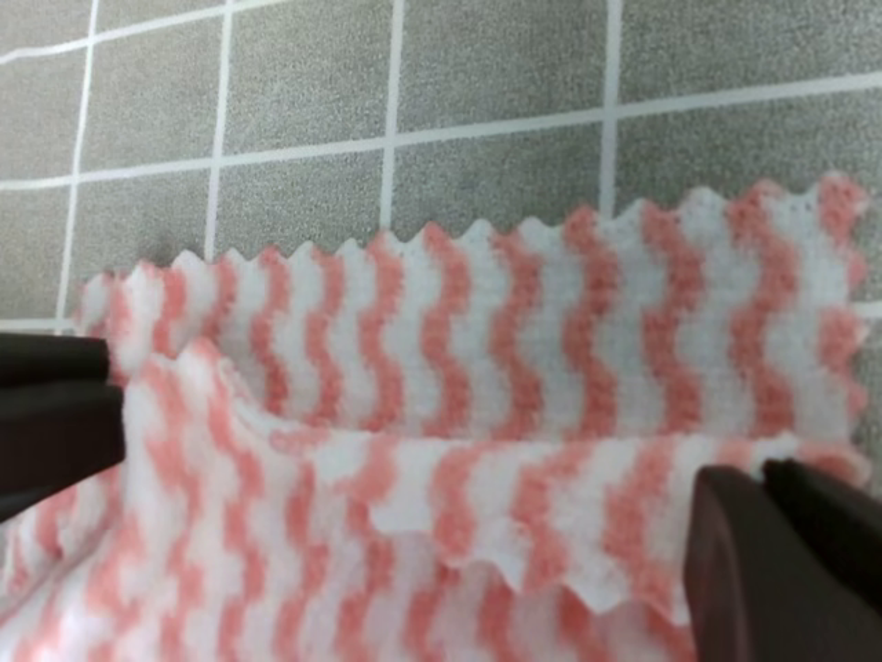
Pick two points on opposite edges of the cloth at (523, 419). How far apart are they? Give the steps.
True size ≈ 12.9 cm
Edge pixels: (126, 423), (855, 416)
Apparent size = sqrt((855 - 126)^2 + (423 - 416)^2) = 729 px
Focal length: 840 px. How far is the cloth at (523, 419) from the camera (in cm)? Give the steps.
Distance = focal length * true size / apparent size = 840 * 12.9 / 729 = 14.9 cm
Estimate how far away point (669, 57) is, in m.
0.161
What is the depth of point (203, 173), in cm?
21.1
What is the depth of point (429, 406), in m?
0.165
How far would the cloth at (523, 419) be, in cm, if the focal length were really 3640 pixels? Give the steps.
Distance = focal length * true size / apparent size = 3640 * 12.9 / 729 = 64.4 cm
